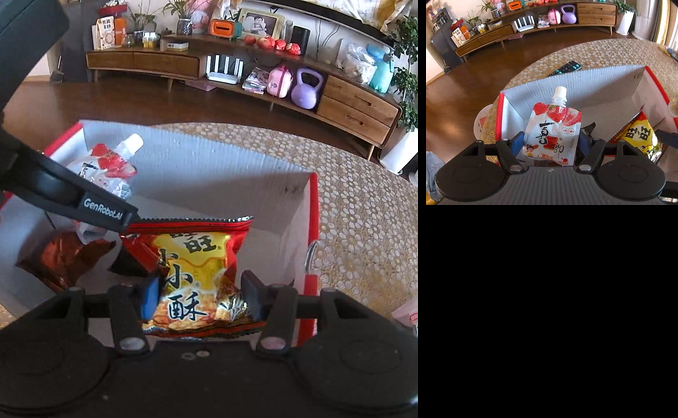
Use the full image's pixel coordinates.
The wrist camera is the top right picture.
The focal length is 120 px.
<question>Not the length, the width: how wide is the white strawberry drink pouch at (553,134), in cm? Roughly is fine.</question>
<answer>roughly 6 cm</answer>
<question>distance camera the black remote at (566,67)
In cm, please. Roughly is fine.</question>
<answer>roughly 31 cm</answer>
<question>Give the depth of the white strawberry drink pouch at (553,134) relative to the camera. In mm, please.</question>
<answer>roughly 131 mm</answer>
